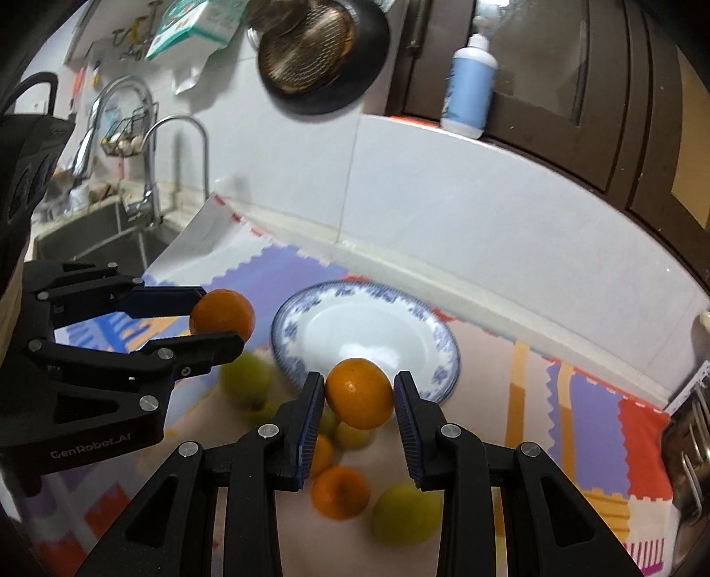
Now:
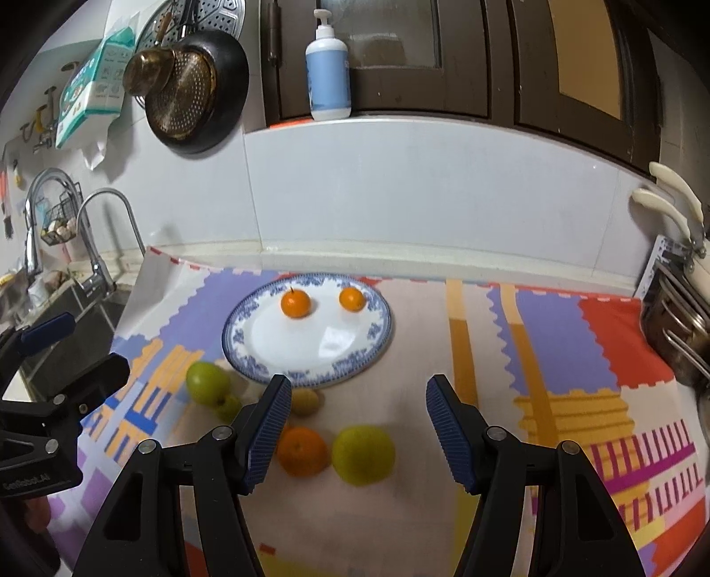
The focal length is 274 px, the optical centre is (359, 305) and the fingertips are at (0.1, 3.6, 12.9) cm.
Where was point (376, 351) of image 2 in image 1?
[440, 399]
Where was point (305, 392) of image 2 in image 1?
[358, 427]
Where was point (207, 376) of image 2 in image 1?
[248, 370]
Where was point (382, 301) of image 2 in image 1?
[453, 343]
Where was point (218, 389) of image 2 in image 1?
[257, 390]
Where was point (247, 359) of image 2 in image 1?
[296, 362]
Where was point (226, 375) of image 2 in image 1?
[268, 373]
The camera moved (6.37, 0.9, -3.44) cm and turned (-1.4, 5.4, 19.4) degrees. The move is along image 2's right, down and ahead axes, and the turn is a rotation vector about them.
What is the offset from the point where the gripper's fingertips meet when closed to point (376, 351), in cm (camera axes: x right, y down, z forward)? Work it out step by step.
In image 1: (440, 399)
Lens distortion: too large to triangulate
Estimated depth ≈ 29.9 cm
Right of the camera ≈ 2.0 cm
Down from the camera ≈ 5.1 cm
Offset = (right, down, depth) - fingertips = (2.0, 5.1, 29.9) - (0.1, 3.6, 12.9) = (1.9, 1.5, 17.0) cm
Between the fingers? no
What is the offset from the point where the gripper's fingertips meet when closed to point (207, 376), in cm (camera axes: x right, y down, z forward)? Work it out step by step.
In image 1: (248, 370)
Lens distortion: too large to triangulate
Estimated depth ≈ 23.4 cm
Right of the camera ≈ -15.0 cm
Down from the camera ≈ 7.0 cm
Offset = (right, down, depth) - fingertips = (-15.0, 7.0, 23.4) - (0.1, 3.6, 12.9) = (-15.1, 3.4, 10.5) cm
Between the fingers? no
